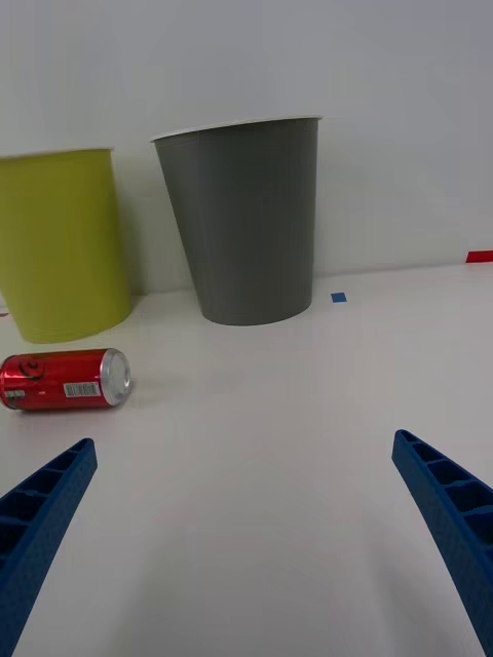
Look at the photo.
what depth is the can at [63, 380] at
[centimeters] ~34.4 cm.
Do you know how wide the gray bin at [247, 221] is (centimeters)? ~16.8 cm.
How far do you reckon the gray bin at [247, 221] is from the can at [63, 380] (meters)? ~0.249 m.
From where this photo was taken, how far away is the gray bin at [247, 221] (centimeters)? ~44.5 cm.
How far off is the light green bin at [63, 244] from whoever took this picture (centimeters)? ~48.2 cm.
